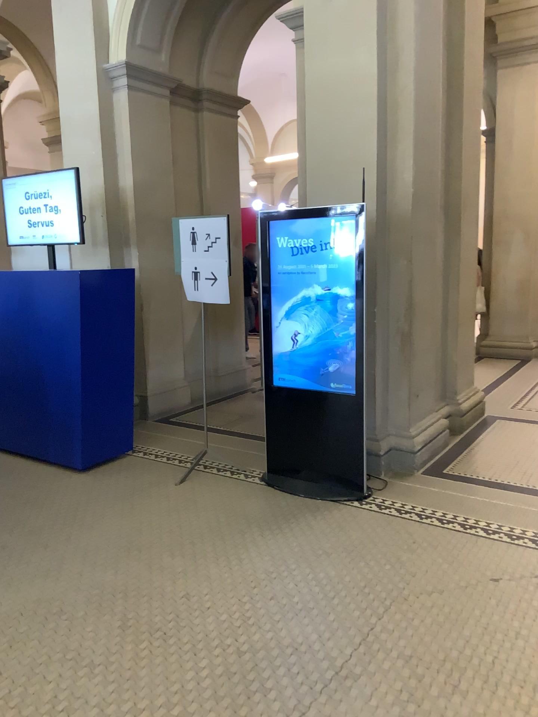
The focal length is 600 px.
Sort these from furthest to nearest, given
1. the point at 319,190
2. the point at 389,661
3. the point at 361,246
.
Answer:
1. the point at 319,190
2. the point at 361,246
3. the point at 389,661

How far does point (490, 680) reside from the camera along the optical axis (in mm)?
2148

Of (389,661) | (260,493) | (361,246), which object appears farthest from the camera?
(260,493)

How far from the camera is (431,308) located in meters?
4.59

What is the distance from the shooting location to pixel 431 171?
168 inches

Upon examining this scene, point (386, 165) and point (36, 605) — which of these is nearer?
point (36, 605)

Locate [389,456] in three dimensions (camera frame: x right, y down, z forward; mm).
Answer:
(840, 705, 4203)

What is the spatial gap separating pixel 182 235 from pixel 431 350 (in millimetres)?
2117

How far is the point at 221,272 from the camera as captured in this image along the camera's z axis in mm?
4125

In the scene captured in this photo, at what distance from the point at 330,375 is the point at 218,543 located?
4.17ft

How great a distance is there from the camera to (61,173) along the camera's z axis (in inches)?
172

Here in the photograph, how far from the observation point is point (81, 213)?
4488 millimetres

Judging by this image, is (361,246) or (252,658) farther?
(361,246)

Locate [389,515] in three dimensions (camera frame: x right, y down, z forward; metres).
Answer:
(0.70, 0.94, 3.52)

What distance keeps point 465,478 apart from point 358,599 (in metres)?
1.66

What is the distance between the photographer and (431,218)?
14.4 ft

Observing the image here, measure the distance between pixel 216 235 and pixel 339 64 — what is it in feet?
4.54

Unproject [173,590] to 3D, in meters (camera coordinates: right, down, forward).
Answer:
(-0.45, 1.09, 2.77)

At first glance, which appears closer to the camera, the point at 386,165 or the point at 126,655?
the point at 126,655

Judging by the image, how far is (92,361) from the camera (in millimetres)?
4320

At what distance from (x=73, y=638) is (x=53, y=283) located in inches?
98.5

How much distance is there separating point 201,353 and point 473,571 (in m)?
2.26

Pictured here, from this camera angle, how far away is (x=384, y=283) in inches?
159
